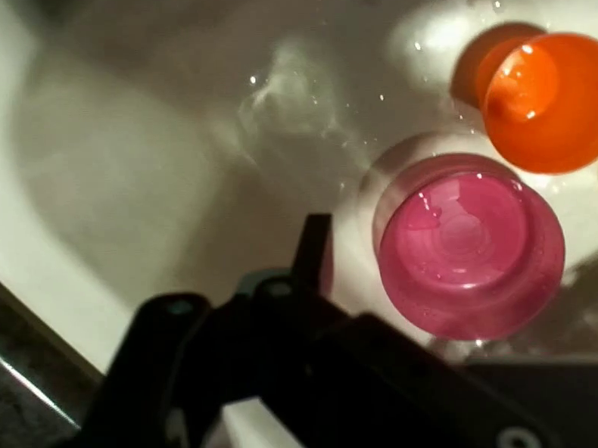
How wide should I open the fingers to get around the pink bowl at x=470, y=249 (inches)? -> I'd say 4.6 in.
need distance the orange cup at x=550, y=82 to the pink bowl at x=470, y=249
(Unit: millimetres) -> About 130 mm apart.
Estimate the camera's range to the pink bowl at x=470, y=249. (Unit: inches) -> I'd estimate 15.6 in.
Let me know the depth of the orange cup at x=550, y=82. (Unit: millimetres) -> It's roughly 337 mm from the lens.
